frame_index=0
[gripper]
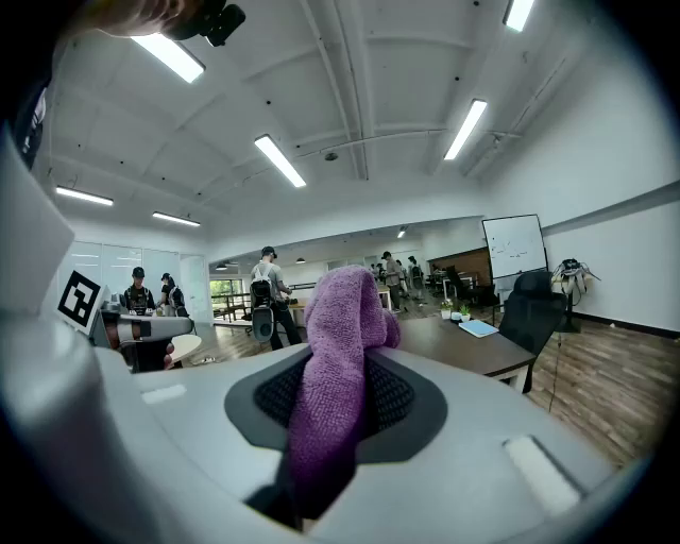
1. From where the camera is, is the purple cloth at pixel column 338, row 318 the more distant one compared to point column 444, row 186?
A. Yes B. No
B
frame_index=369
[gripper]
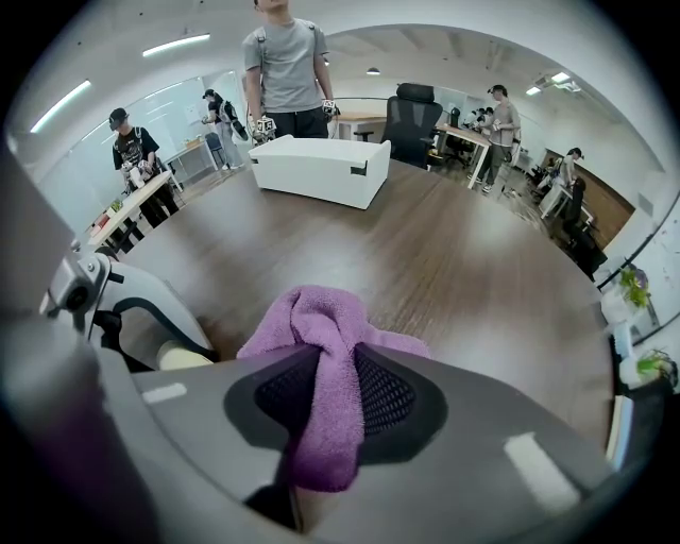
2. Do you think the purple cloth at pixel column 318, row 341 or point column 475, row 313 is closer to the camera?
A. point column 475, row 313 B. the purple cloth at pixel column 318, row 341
B
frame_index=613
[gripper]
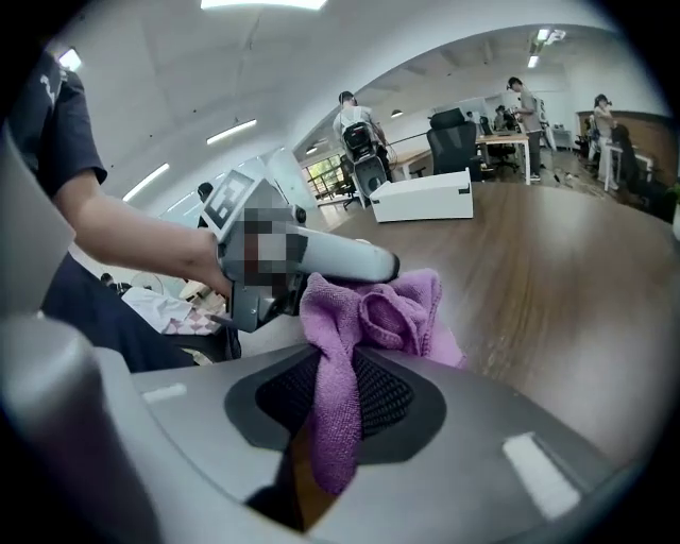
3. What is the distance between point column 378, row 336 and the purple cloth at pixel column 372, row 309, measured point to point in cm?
2 centimetres.
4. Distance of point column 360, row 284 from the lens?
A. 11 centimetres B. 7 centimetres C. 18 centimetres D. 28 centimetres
A
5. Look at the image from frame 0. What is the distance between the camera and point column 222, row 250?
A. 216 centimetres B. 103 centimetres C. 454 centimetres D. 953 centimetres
C
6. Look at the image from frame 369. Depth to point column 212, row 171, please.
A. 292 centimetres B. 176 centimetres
A
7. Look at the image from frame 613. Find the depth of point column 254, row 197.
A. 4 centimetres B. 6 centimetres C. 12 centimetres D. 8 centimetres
C
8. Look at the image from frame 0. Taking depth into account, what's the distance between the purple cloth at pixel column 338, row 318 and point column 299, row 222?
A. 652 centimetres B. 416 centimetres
B
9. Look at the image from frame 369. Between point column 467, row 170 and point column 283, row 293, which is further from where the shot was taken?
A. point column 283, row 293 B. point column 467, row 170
B
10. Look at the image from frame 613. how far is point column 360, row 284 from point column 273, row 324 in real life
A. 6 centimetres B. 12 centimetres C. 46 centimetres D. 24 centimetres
D
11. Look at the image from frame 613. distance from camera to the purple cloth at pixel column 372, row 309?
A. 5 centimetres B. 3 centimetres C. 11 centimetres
C
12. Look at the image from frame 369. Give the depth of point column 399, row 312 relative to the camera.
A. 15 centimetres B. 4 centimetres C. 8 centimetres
A
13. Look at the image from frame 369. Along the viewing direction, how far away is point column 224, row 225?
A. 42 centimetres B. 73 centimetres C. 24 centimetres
C
